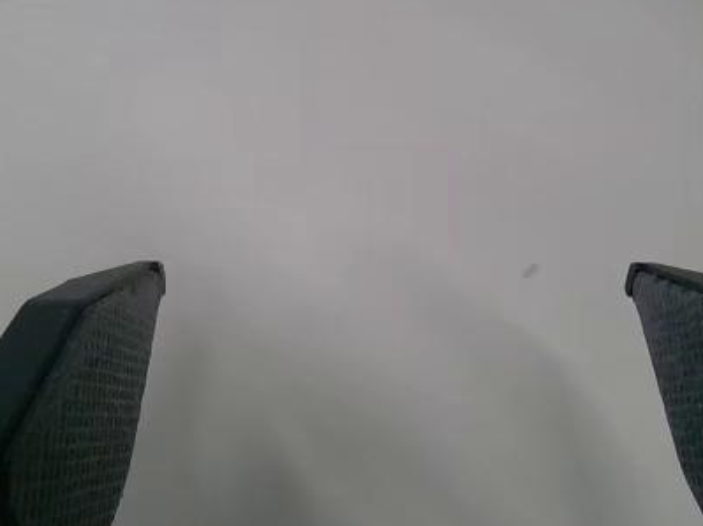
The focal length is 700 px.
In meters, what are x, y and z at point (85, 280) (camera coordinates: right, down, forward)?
(-0.034, 0.002, 0.089)

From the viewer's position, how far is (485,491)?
0.127m

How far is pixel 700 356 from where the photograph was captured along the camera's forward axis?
0.086 meters

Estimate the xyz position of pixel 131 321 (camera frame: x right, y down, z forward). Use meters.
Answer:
(-0.028, 0.008, 0.090)

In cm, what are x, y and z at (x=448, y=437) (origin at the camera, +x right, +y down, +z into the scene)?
(1.8, 3.3, 13.3)

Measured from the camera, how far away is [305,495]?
123 mm

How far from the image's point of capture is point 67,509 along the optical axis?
0.227 ft

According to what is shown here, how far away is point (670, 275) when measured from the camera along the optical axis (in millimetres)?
95

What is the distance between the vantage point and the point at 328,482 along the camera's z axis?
12.6cm

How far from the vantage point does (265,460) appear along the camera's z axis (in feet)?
0.409

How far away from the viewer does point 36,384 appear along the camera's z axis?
0.213 feet

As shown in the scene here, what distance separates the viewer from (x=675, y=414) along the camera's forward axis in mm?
93
